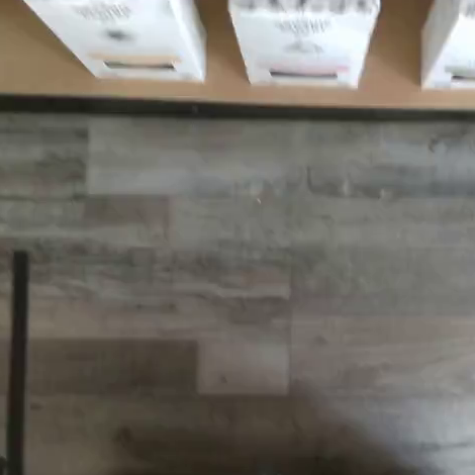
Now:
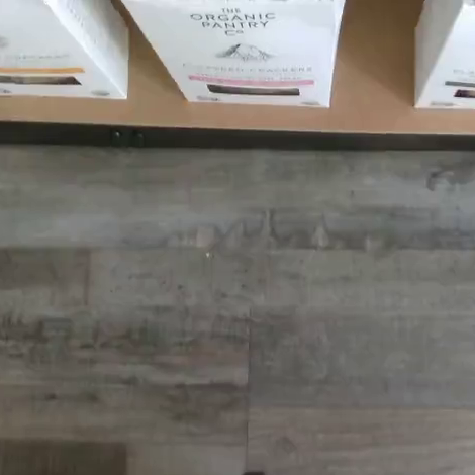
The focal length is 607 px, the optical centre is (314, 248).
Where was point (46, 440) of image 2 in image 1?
[139, 340]
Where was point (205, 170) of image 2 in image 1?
[256, 135]
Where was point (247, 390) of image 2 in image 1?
[289, 302]
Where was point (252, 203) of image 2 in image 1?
[293, 161]
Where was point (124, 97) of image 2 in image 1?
[202, 80]
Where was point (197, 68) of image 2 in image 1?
[266, 58]
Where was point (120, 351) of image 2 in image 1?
[194, 273]
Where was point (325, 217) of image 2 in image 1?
[350, 173]
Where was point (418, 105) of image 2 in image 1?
[424, 86]
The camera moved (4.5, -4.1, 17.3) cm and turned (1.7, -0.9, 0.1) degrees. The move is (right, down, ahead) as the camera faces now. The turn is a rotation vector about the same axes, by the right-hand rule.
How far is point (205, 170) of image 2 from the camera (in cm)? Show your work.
Same point in image 1: (256, 135)
Lens distortion: small
Without the rotation = (256, 135) rotated by (-1.7, 0.9, -0.1) degrees = (266, 154)
Shift in x = 266 − 205 = 61 px
Pixels from centre = 266 − 314 = -48 px
Depth = (focal length × move right − pixels from centre × move ahead) / shift = (607 × 4.5 − (-48) × 17.3) / 61 = (2731.5 − (-830.4)) / 61 = 3561.9 / 61 = 58.4 cm
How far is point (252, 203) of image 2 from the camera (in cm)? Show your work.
Same point in image 1: (293, 161)
Lens distortion: small
Without the rotation = (293, 161) rotated by (-1.7, 0.9, -0.1) degrees = (302, 179)
Shift in x = 302 − 252 = 50 px
Pixels from centre = 302 − 314 = -12 px
Depth = (focal length × move right − pixels from centre × move ahead) / shift = (607 × 4.5 − (-12) × 17.3) / 50 = (2731.5 − (-207.6)) / 50 = 2939.1 / 50 = 58.8 cm
